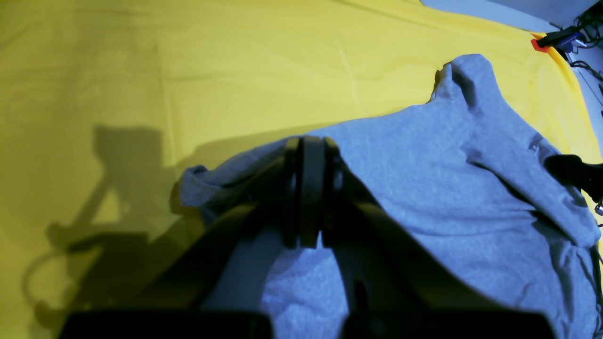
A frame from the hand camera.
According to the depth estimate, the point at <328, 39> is 12.9 inches from the camera.
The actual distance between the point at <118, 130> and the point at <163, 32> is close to 4.5 inches.
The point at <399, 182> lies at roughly 10.1 inches from the camera.
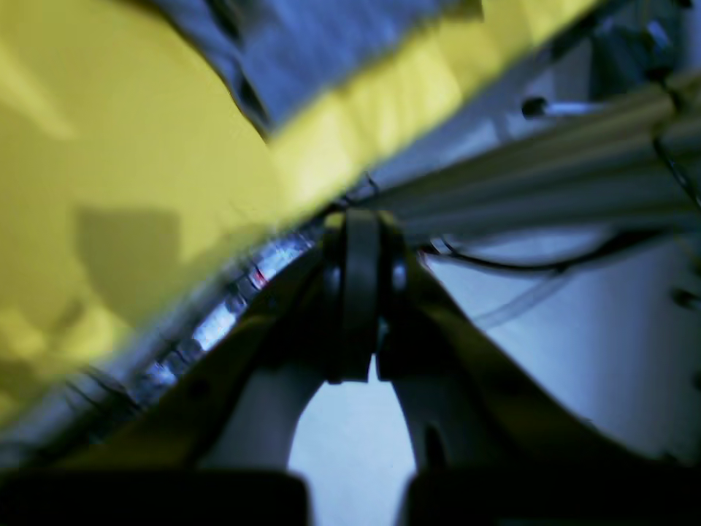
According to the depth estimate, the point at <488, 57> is 11.2 inches from the camera.
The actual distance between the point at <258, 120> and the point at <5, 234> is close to 5.1 inches.
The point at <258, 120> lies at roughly 8.6 inches from the camera.
